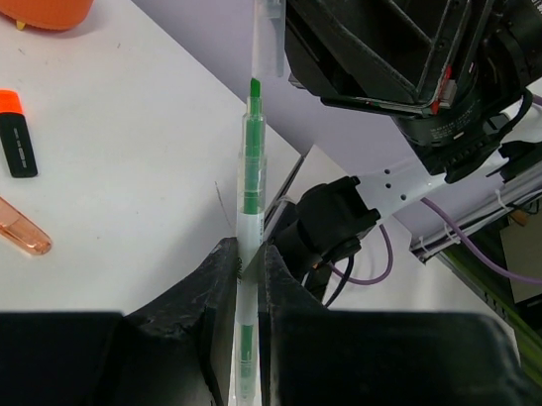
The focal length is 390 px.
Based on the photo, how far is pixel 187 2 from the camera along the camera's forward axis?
681 millimetres

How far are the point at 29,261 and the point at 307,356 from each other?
38.5 centimetres

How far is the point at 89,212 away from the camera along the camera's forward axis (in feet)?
1.34

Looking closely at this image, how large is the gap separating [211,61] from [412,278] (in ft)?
1.80

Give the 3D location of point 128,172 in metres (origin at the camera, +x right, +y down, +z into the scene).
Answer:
(-0.173, -0.036, 0.467)

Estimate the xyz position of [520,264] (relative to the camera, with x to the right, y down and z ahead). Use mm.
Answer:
(2150, 534, 3351)

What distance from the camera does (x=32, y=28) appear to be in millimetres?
502

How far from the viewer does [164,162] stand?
511 mm

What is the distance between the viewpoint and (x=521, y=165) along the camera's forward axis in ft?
1.52

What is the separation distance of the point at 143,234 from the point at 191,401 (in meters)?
0.39

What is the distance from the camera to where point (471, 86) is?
22.4 centimetres

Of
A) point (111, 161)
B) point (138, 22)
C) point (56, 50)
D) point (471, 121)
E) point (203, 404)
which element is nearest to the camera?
point (203, 404)

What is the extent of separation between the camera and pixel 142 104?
1.794 ft

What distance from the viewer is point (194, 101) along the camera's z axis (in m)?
0.62

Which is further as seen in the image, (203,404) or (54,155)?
(54,155)

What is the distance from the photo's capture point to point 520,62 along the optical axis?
8.73 inches

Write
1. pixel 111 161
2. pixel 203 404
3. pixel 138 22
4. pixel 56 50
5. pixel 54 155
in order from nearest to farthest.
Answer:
pixel 203 404 < pixel 54 155 < pixel 111 161 < pixel 56 50 < pixel 138 22

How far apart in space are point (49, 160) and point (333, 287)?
408mm

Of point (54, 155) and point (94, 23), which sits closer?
point (54, 155)

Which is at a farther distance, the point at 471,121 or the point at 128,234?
the point at 128,234

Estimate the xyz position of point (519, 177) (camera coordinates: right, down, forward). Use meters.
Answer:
(0.407, -0.041, 0.639)

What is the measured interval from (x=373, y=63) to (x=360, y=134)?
596mm

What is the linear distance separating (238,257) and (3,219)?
30.4 cm
